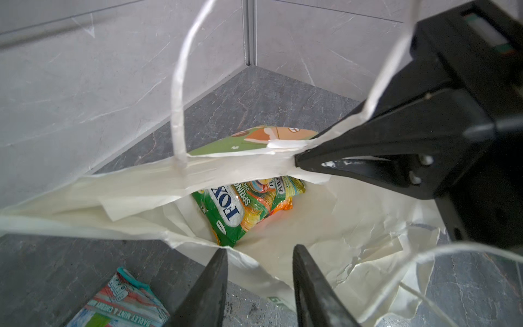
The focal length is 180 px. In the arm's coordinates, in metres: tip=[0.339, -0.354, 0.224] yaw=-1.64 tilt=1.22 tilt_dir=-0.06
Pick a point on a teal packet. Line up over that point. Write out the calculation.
Teal packet: pixel (121, 300)
Where the gripper would land: (263, 308)
Gap right in the picture ≈ -0.178 m
Gap up in the picture ≈ 0.006 m
Picture right, in the arm's axes = (cos(yaw), sin(yaw)) = (cos(-1.64), sin(-1.64)) = (-0.069, -0.998)
Picture up, in the arm's axes = (-sin(yaw), cos(yaw)) = (0.998, -0.069)
Move = gap right × picture right + gap up × picture up = -0.178 × (-0.069, -0.998) + 0.006 × (0.998, -0.069) = (0.018, 0.177) m
Goal = tip + move = (0.339, -0.354) + (0.018, 0.177) = (0.357, -0.177) m
Length of the move = √(0.018² + 0.177²) = 0.178 m
Lined up already (within 0.02 m)? 0.178 ≥ 0.02, so no
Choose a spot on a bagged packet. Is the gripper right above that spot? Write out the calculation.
Bagged packet: pixel (237, 209)
Where the gripper would land: (263, 308)
Gap right in the picture ≈ -0.028 m
Gap up in the picture ≈ 0.076 m
Picture right, in the arm's axes = (cos(yaw), sin(yaw)) = (cos(-1.64), sin(-1.64)) = (-0.069, -0.998)
Picture up, in the arm's axes = (-sin(yaw), cos(yaw)) = (0.998, -0.069)
Move = gap right × picture right + gap up × picture up = -0.028 × (-0.069, -0.998) + 0.076 × (0.998, -0.069) = (0.078, 0.023) m
Goal = tip + move = (0.339, -0.354) + (0.078, 0.023) = (0.417, -0.331) m
Length of the move = √(0.078² + 0.023²) = 0.081 m
Lined up (within 0.02 m)? 0.081 ≥ 0.02, so no
